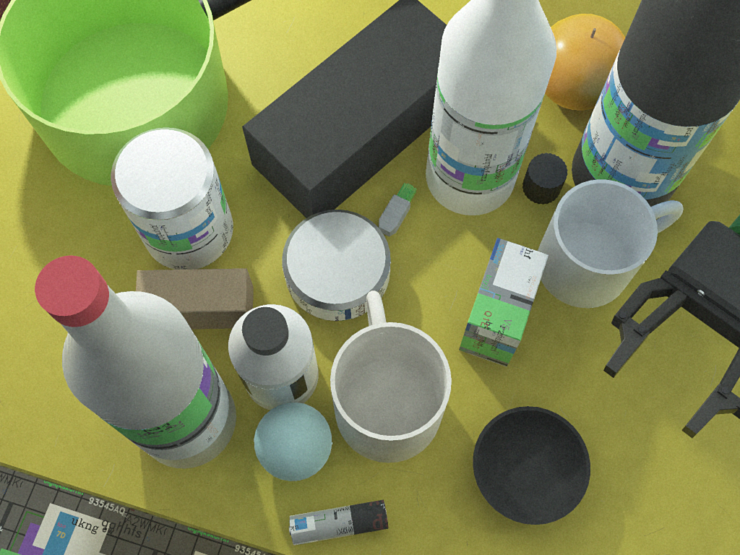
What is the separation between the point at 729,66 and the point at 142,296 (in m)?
0.375

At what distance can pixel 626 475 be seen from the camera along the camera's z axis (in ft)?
2.295

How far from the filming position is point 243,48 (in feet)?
2.727

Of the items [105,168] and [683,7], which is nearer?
[683,7]

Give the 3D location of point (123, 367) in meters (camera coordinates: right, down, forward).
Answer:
(-0.132, 0.048, 0.497)

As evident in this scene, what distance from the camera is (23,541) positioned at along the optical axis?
1306 millimetres

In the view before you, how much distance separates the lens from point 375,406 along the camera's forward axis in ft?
2.342

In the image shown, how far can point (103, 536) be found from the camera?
130.9 centimetres

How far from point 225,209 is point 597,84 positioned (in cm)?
31.6

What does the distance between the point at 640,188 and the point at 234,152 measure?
336mm

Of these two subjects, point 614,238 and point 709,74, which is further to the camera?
point 614,238

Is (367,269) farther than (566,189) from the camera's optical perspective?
No

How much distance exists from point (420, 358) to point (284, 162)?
7.24 inches

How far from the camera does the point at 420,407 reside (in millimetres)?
713

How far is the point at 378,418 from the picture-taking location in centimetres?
71.1

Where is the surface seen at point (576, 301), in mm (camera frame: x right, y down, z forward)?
(163, 19, 736)

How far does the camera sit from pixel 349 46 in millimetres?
753
